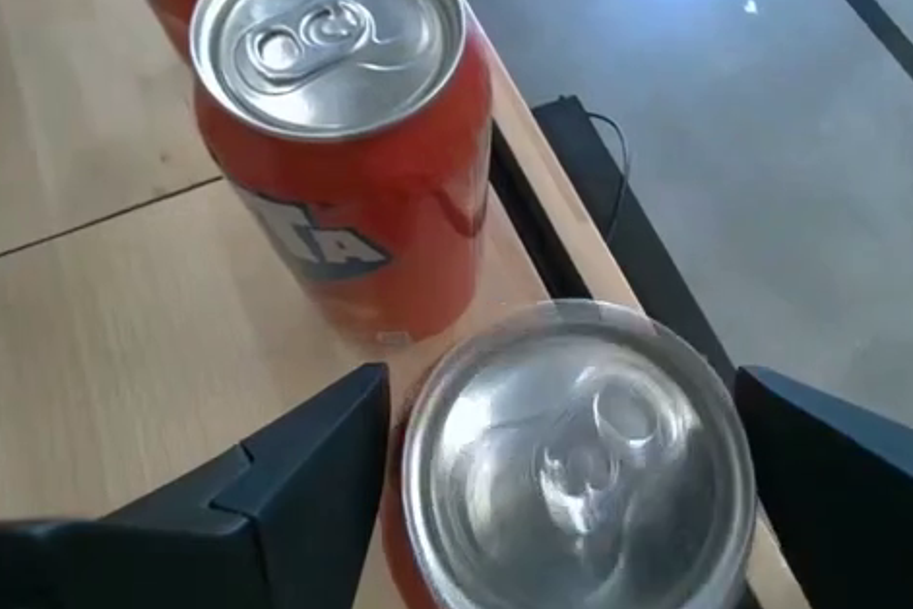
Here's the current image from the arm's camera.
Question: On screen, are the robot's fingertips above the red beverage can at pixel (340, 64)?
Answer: no

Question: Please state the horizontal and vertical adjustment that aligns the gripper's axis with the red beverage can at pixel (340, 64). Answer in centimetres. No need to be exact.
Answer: 5 cm left, 5 cm up

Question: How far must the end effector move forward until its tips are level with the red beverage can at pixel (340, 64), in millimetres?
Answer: 35 mm

